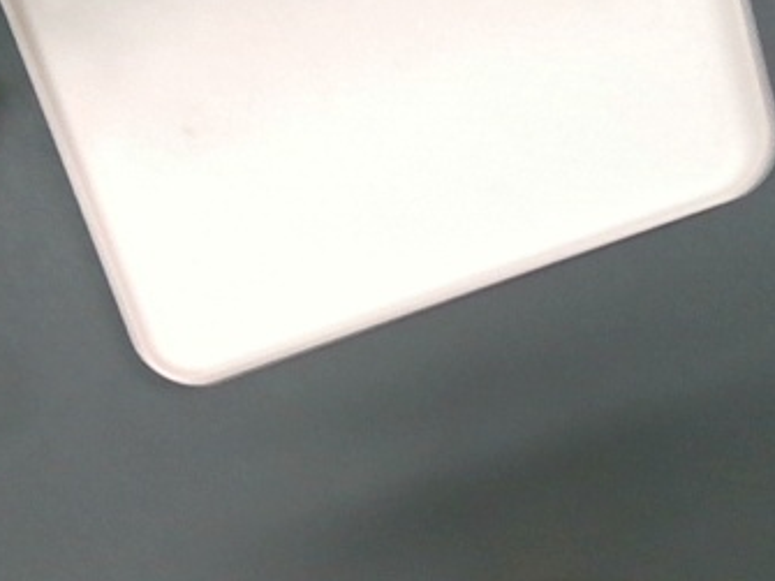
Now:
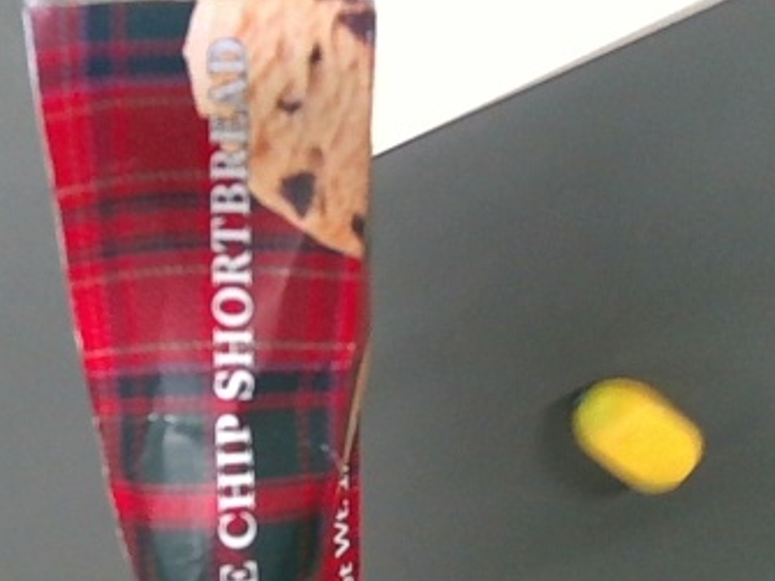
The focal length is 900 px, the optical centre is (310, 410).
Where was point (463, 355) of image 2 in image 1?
[370, 551]
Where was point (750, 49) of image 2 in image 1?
[665, 293]
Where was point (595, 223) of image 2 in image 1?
[509, 438]
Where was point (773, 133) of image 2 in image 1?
[686, 372]
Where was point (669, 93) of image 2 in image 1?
[587, 324]
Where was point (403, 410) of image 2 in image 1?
out of view
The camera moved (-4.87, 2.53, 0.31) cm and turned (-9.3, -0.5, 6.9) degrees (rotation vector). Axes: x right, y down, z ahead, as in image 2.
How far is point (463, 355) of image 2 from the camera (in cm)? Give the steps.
Match in image 1: (370, 551)
Lens distortion: small
With the camera's turn undone = (370, 551) rotated by (9.3, 0.5, -6.9) degrees = (385, 396)
Disparity in x = 385 − 463 = -78 px
Pixels from centre = 385 − 310 = 75 px
Depth = (focal length × move right − pixels from centre × move ahead) / disparity = (900 × (-4.87) − 75 × 0.31) / (-78) = (-4383 − 23.25) / (-78) = -4406.25 / (-78) = 56.5 cm
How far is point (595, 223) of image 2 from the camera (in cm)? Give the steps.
Match in image 1: (509, 438)
Lens distortion: small
With the camera's turn undone = (509, 438) rotated by (9.3, 0.5, -6.9) degrees = (512, 266)
Disparity in x = 512 − 595 = -83 px
Pixels from centre = 512 − 310 = 202 px
Depth = (focal length × move right − pixels from centre × move ahead) / disparity = (900 × (-4.87) − 202 × 0.31) / (-83) = (-4383 − 62.62) / (-83) = -4445.62 / (-83) = 53.6 cm
